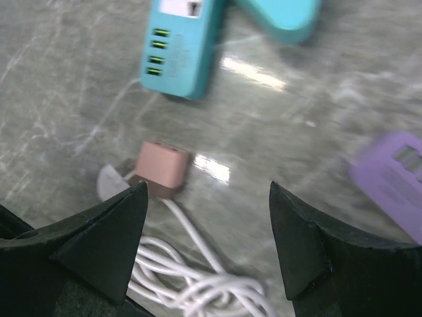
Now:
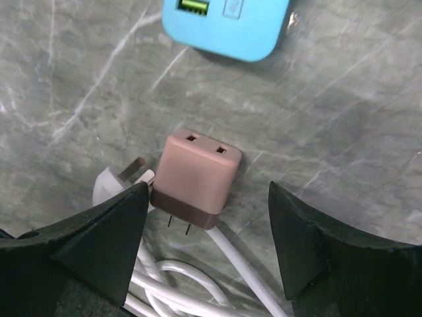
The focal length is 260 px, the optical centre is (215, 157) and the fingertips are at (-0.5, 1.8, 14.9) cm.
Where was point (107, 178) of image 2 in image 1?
[109, 169]
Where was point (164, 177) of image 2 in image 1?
[142, 166]
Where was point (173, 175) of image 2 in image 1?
[146, 164]
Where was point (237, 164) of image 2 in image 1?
[186, 159]
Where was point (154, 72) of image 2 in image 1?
[139, 108]
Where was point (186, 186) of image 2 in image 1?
[155, 171]
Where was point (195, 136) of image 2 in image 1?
[161, 143]
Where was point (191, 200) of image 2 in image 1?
[157, 179]
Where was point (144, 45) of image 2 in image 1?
[135, 93]
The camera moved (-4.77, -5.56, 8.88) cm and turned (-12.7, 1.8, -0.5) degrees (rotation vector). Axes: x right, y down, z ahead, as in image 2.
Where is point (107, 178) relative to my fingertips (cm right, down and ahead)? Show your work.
In image 1: (109, 169)
Lens distortion: small
With the camera's turn undone = (109, 169) rotated by (12.7, -1.8, 0.5) degrees = (98, 110)
Shift in y = 110 − 178 = -68 px
Pixels from centre = 110 − 157 = -47 px
Depth = (focal length × move down − pixels from centre × move ahead) / shift = (260 × (-5.56) − (-47) × 8.88) / (-68) = (-1445.6 − (-417.36)) / (-68) = -1028.24 / (-68) = 15.1 cm
Right of the camera ≈ -6.4 cm
Down from the camera ≈ 1.3 cm
From the fingertips = (right, down, depth) − fingertips = (-6.4, 1.3, 15.1) − (-0.5, 1.8, 14.9) = (-5.9, -0.5, 0.2) cm
Is that point where the fingertips would close? no
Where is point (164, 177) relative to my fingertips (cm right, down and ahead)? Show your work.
In image 1: (142, 166)
Lens distortion: small
With the camera's turn undone = (142, 166) rotated by (12.7, -1.8, 0.5) degrees = (132, 107)
Shift in y = 107 − 177 = -70 px
Pixels from centre = 107 − 157 = -50 px
Depth = (focal length × move down − pixels from centre × move ahead) / shift = (260 × (-5.56) − (-50) × 8.88) / (-70) = (-1445.6 − (-444)) / (-70) = -1001.6 / (-70) = 14.3 cm
Right of the camera = (x − centre x) × depth / focal length = (164 − 215) × 14.3 / 260 = -2.8 cm
Down from the camera = (y − centre y) × depth / focal length = (177 − 157) × 14.3 / 260 = 1.1 cm
From the fingertips = (right, down, depth) − fingertips = (-2.8, 1.1, 14.3) − (-0.5, 1.8, 14.9) = (-2.3, -0.7, -0.6) cm
Is that point where the fingertips would close? maybe
